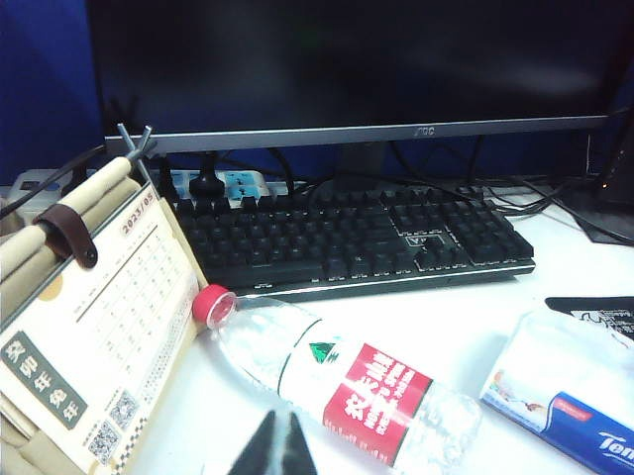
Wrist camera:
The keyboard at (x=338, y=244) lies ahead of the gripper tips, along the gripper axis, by 33.4 centimetres.
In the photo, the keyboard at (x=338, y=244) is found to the right of the gripper.
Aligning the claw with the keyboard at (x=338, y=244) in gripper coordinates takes 1.9 centimetres right and 14.8 centimetres down.
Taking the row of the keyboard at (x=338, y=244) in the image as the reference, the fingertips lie below it.
